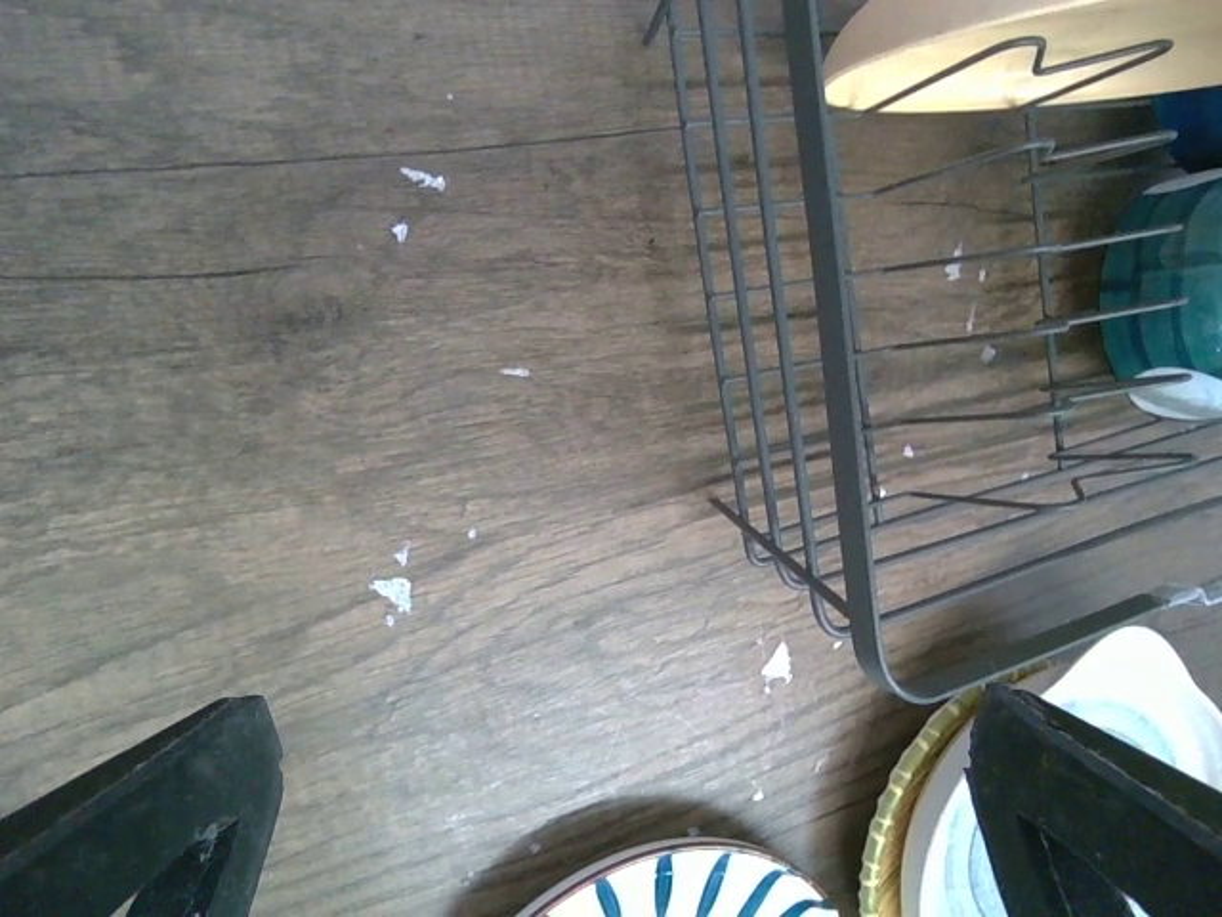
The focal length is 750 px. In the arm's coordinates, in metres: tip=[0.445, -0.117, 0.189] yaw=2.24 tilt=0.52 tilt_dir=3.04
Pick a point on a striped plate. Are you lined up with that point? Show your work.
Striped plate: pixel (707, 877)
Where the gripper would land: (435, 532)
Offset right in the picture ≈ 0.103 m
Offset up in the picture ≈ -0.149 m
Picture right, in the arm's axes = (cos(yaw), sin(yaw)) = (cos(2.24), sin(2.24)) = (-0.620, 0.784)
Picture up, in the arm's axes = (-sin(yaw), cos(yaw)) = (-0.784, -0.620)
Move = offset right · picture right + offset up · picture up = 0.103 · (-0.620, 0.784) + (-0.149) · (-0.784, -0.620) = (0.053, 0.173) m
Target = tip + move = (0.445, -0.117) + (0.053, 0.173) = (0.498, 0.056) m
Distance to move = √(0.053² + 0.173²) = 0.181 m
Lined up (within 0.02 m)? 0.181 ≥ 0.02, so no
